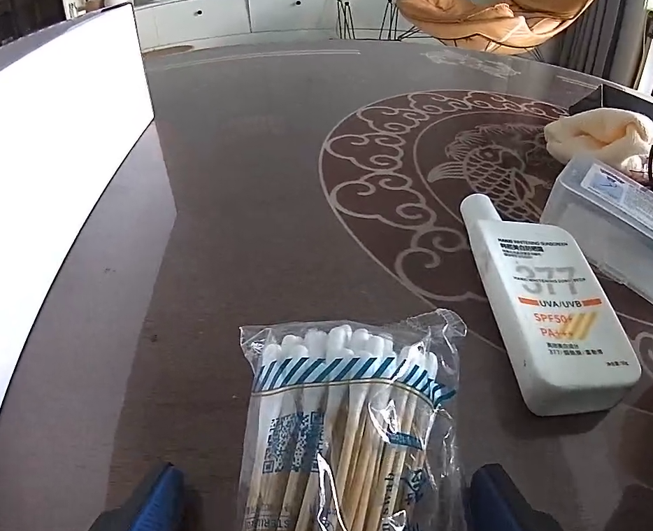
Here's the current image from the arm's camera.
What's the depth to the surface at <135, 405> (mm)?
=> 130 mm.
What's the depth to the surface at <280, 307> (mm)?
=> 162 mm.
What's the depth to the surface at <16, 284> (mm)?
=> 146 mm.
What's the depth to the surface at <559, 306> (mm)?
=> 143 mm.
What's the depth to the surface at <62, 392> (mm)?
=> 133 mm.
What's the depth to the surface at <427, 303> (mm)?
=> 163 mm.
